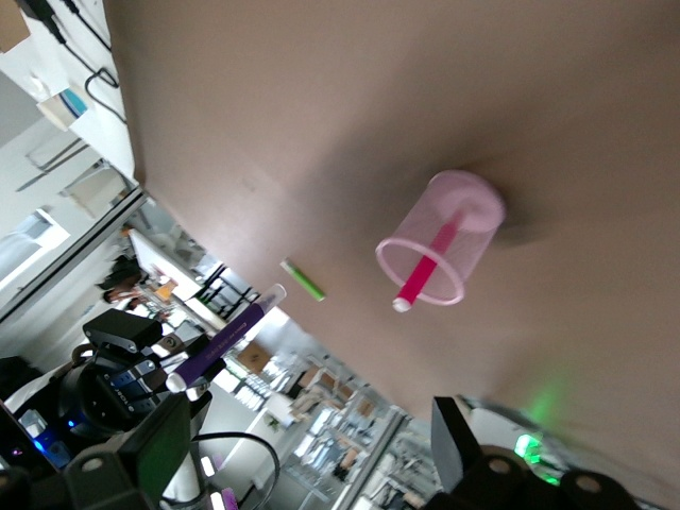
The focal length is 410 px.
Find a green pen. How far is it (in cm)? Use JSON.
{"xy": [287, 265], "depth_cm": 93.8}
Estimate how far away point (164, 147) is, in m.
0.84
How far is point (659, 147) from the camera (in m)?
0.26
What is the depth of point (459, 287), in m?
0.36
